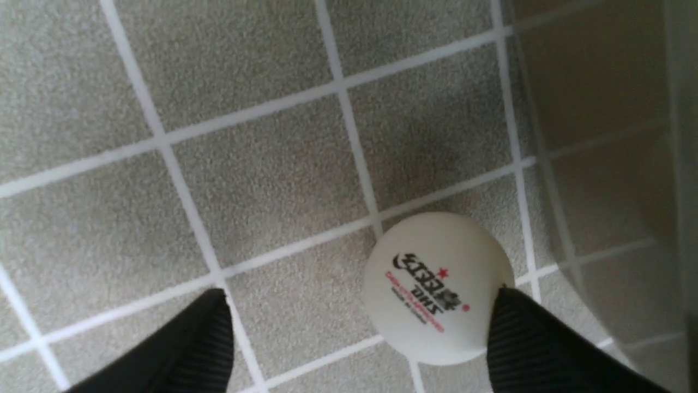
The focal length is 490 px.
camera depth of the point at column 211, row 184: 13 centimeters
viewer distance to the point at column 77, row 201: 12 centimeters
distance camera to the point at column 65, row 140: 12 centimeters
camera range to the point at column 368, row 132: 14 centimeters
